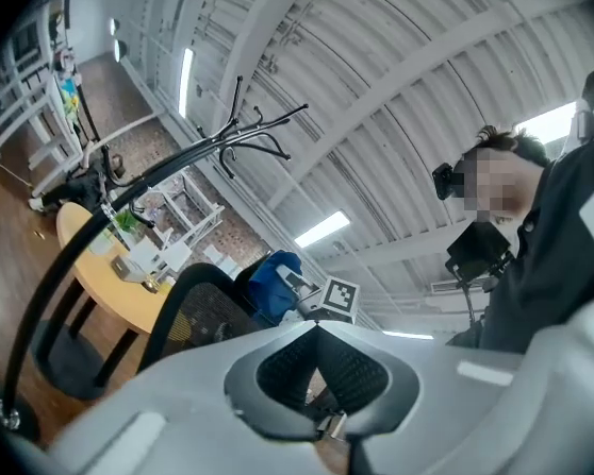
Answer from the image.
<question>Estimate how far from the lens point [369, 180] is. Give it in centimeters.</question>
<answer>About 180.7 centimeters</answer>
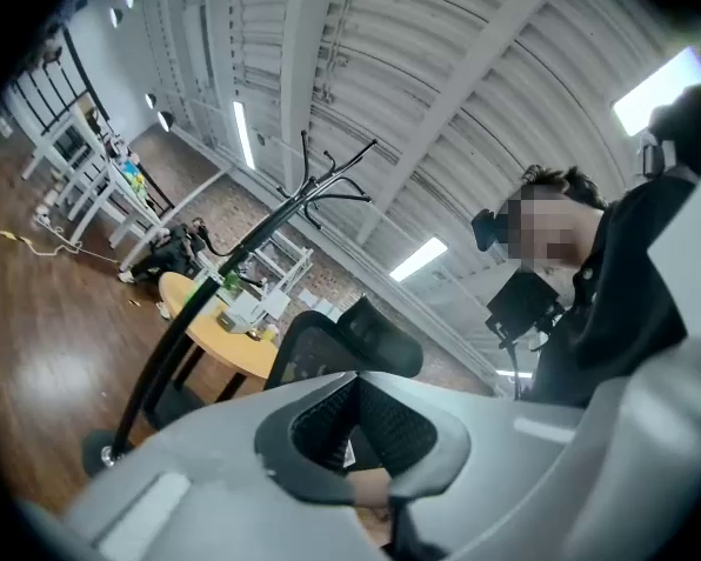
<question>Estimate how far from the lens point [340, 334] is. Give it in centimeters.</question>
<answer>About 48.4 centimeters</answer>
